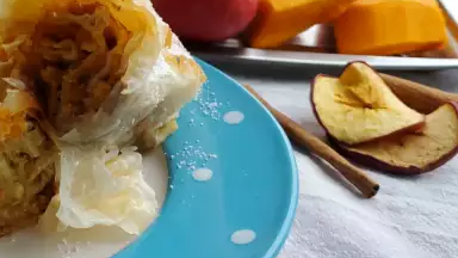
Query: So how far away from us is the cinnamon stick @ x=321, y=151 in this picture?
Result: 0.574 m
